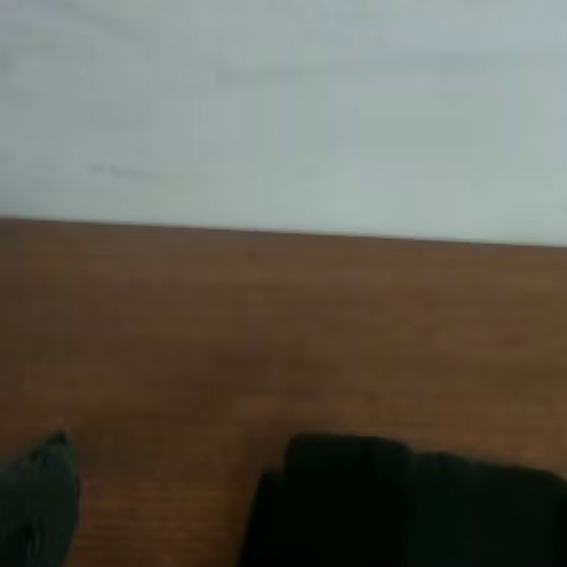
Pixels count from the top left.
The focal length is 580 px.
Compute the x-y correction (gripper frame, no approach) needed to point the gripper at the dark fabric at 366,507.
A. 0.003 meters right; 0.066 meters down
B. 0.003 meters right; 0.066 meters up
A. 0.003 meters right; 0.066 meters down
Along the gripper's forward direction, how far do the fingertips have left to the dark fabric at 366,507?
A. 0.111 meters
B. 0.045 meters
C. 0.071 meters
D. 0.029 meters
B. 0.045 meters
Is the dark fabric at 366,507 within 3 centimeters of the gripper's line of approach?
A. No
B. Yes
A. No
